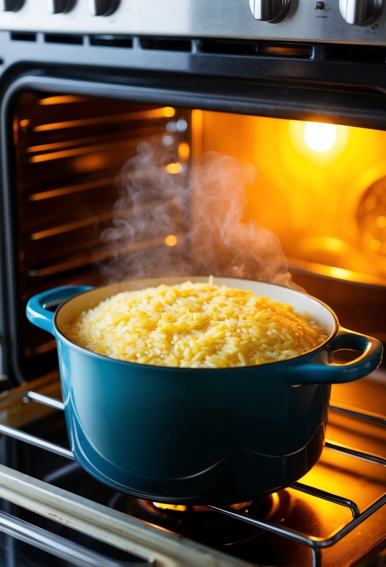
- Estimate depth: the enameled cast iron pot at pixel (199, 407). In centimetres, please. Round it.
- 87 cm.
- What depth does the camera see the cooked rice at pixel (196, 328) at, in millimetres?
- Maybe 935 mm.
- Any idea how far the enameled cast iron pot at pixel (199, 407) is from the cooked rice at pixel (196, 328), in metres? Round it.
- 0.09 m
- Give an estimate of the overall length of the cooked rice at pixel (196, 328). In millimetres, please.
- I'd put the cooked rice at pixel (196, 328) at 232 mm.
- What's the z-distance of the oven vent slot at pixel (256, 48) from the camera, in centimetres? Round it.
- It's 95 cm away.
